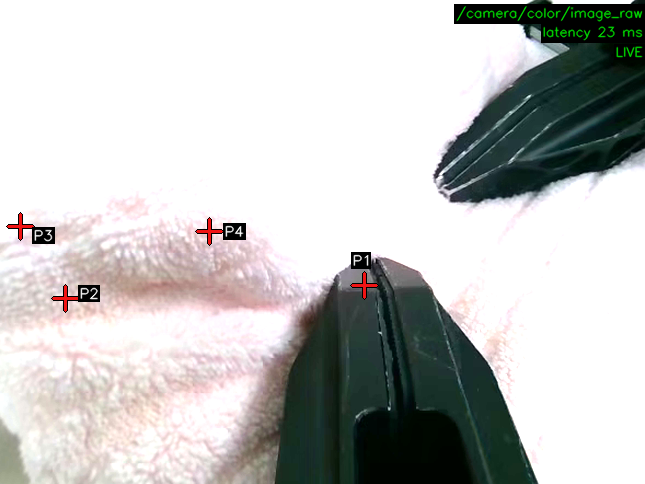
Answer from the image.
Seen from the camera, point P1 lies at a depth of 7.8 cm.
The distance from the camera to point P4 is 6.6 cm.
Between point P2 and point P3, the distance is 1.2 cm.
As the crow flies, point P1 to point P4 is 2.9 cm.
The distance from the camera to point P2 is 6.4 cm.
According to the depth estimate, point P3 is 6.2 cm from the camera.
